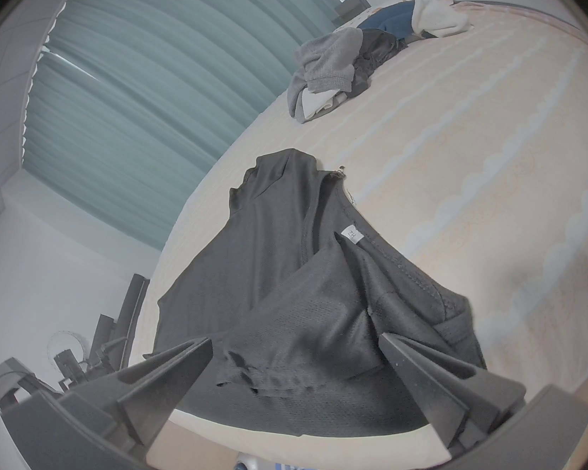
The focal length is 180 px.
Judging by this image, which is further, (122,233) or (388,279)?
(122,233)

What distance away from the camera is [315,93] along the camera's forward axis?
12.35 inches

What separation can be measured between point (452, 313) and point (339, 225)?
0.12 m

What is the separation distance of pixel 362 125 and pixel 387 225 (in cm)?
17.3

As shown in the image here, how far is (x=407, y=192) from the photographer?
14.0 centimetres

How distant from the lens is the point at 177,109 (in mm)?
1209

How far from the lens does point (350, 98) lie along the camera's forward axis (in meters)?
0.30

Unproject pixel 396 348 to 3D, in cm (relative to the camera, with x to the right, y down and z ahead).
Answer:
(4.8, 5.2, 7.0)

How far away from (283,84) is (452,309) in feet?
5.53

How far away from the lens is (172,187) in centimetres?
168.5

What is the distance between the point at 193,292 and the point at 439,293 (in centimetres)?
38.8

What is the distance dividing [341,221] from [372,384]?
0.437ft

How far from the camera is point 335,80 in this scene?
26.9cm

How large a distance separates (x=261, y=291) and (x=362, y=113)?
0.962ft

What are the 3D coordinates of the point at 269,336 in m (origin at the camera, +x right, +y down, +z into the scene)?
(-0.019, 0.080, 0.132)

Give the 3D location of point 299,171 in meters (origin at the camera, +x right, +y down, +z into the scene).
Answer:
(0.008, -0.089, 0.250)

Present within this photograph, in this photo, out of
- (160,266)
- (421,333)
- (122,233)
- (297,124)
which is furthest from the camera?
(122,233)

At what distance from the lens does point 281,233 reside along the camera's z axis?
0.708ft

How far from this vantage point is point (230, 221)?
35.8 centimetres

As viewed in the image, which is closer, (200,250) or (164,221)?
(200,250)

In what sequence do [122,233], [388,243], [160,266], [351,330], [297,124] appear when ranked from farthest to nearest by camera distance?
[122,233] → [160,266] → [297,124] → [388,243] → [351,330]

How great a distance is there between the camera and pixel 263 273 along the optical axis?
0.20 m

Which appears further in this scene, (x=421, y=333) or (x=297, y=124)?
(x=297, y=124)
